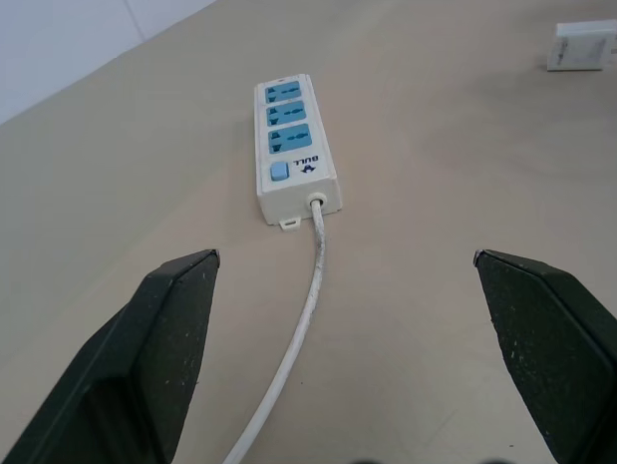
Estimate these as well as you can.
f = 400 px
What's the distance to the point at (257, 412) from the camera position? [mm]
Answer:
193 millimetres
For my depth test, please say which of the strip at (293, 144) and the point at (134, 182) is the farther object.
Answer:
the point at (134, 182)
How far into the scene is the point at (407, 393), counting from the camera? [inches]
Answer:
7.4 inches
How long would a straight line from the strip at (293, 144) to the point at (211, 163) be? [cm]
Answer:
9.9 centimetres
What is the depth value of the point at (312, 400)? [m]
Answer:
0.194 metres
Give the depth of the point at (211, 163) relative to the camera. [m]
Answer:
0.352 metres
